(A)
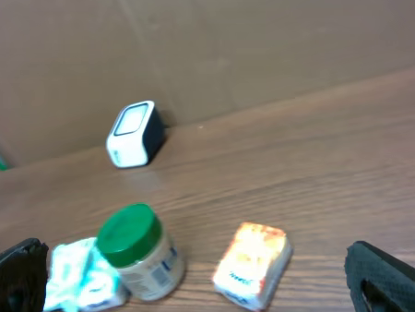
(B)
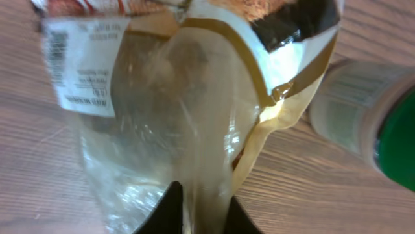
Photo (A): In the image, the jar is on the left.
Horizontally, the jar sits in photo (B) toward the right.
